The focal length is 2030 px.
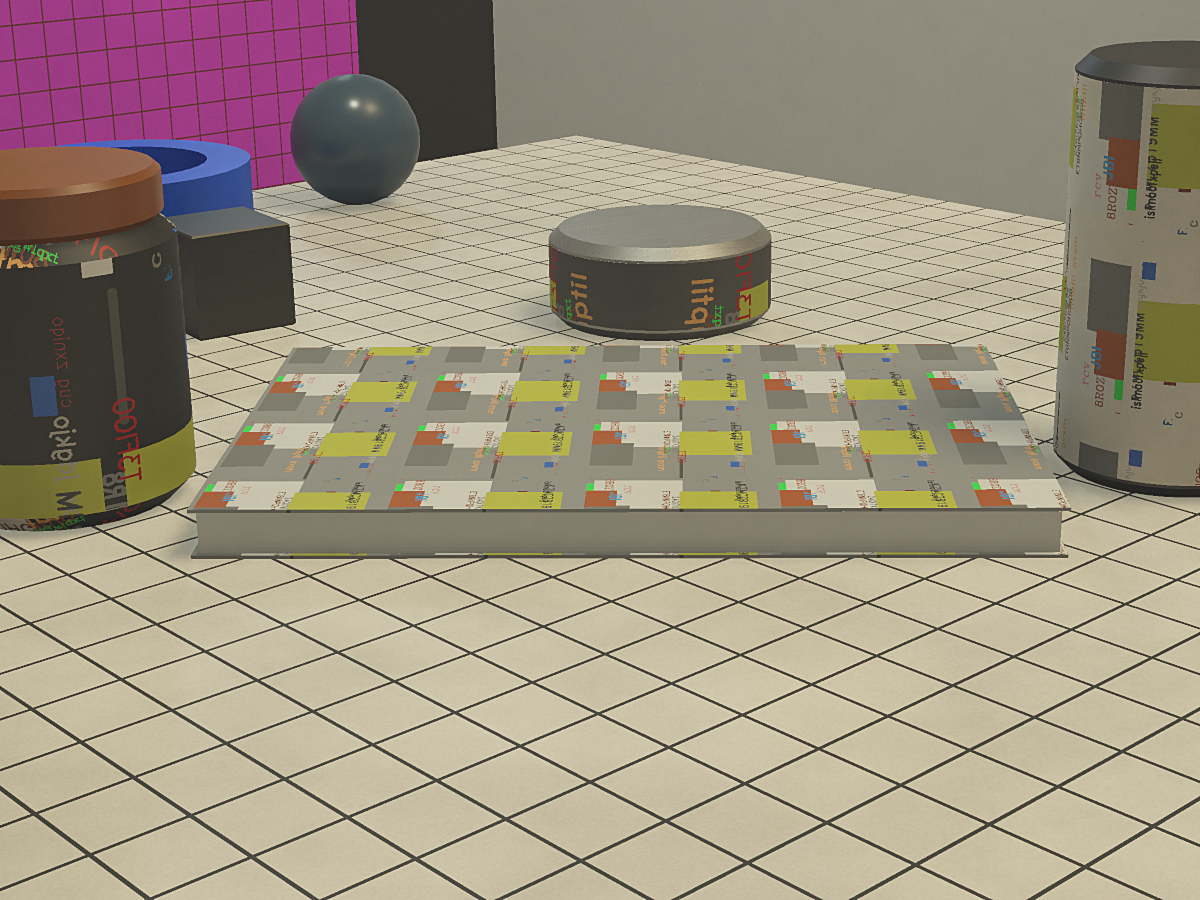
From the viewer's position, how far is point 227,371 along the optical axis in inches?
28.38

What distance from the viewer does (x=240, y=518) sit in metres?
0.547

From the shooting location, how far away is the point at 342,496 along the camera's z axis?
21.77 inches

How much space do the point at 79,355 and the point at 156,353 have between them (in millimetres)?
24

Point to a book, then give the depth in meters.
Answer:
(633,456), 0.581 meters

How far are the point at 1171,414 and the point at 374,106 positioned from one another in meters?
0.494

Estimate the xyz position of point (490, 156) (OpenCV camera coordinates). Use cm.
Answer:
(-6.0, -16.0, 111.0)

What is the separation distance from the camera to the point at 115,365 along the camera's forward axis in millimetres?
559

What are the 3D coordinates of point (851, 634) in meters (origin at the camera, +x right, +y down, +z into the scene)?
(0.061, 0.045, 0.495)

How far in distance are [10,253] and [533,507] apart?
15.5 centimetres

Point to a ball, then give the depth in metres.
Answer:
(354, 139), 0.954 metres

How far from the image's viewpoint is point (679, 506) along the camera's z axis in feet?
1.776

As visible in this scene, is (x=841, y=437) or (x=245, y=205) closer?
(x=841, y=437)

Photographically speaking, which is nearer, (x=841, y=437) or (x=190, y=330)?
(x=841, y=437)

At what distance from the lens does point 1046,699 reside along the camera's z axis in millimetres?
459

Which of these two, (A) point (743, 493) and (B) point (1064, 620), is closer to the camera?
(B) point (1064, 620)

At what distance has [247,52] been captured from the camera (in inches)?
50.11

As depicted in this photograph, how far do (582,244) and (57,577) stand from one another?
10.82 inches

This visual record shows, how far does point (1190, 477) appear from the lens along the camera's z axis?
576 millimetres
